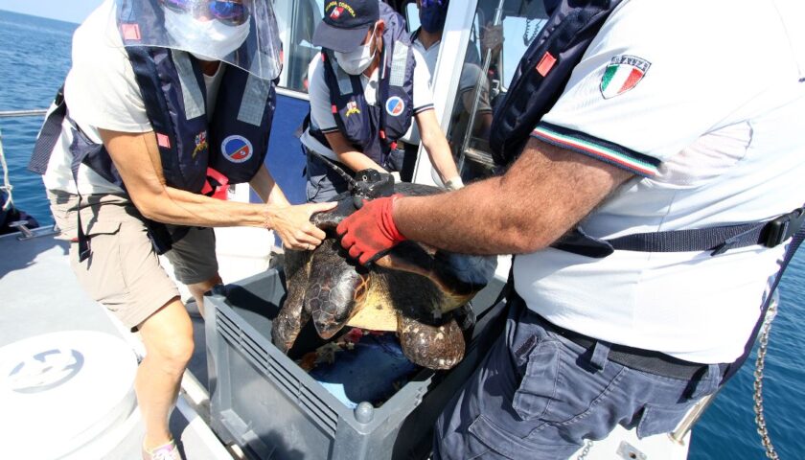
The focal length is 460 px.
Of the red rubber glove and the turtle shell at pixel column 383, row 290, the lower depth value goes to the red rubber glove.
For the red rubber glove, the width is 106 mm.
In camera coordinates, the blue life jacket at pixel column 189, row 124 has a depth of 987 mm.
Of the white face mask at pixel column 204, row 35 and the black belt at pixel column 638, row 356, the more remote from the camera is the white face mask.
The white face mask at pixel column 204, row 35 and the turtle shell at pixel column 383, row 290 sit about 667 mm from each other.
